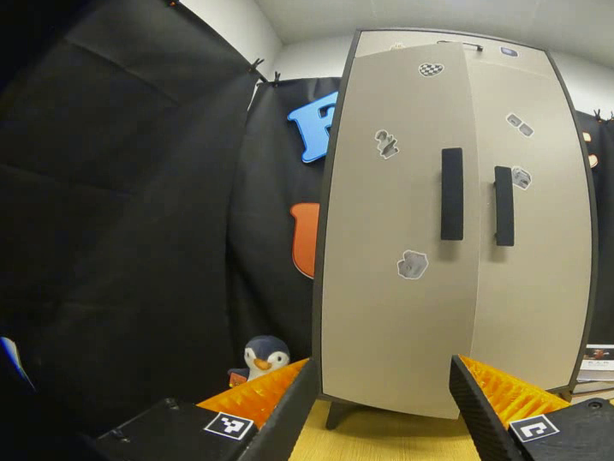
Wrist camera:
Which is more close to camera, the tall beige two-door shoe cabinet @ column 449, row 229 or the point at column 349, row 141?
the tall beige two-door shoe cabinet @ column 449, row 229
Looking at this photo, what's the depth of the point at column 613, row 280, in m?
0.501 metres
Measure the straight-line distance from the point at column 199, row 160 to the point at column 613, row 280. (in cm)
165.5 centimetres
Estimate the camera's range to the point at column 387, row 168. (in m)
0.393 metres
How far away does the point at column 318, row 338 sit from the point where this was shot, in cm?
42.0 centimetres
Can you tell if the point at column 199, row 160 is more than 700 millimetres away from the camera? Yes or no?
yes
